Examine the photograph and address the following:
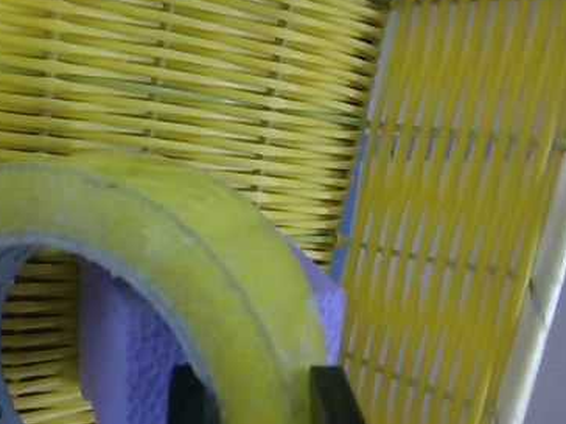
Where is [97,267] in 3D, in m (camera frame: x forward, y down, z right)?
(0.201, 0.016, -0.052)

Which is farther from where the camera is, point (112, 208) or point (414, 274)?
point (414, 274)

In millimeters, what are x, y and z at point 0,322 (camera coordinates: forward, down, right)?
(205, 32, -81)

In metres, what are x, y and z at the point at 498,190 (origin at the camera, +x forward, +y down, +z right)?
(0.235, -0.007, 0.067)

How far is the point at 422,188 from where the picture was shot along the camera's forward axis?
9.89 inches

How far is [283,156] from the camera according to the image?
0.248 meters

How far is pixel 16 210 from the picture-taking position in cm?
14.4

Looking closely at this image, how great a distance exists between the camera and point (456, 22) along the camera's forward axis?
0.240 m

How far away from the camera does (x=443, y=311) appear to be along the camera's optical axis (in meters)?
0.249

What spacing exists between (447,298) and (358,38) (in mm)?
92

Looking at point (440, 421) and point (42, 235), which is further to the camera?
point (440, 421)

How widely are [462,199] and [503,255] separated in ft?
0.070

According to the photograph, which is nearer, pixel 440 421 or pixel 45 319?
pixel 45 319

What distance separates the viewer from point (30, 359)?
22.1 centimetres

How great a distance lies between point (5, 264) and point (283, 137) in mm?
104

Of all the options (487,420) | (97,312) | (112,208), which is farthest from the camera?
(487,420)

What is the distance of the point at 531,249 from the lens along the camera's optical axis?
0.230 metres

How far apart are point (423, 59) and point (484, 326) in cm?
8.9

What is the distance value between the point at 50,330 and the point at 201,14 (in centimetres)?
11.0

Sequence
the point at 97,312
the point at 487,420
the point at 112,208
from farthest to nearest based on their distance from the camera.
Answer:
the point at 487,420
the point at 97,312
the point at 112,208

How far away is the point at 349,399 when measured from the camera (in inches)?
5.73

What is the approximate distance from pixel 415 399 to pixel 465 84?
10.7 cm

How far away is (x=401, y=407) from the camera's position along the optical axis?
26.0 cm
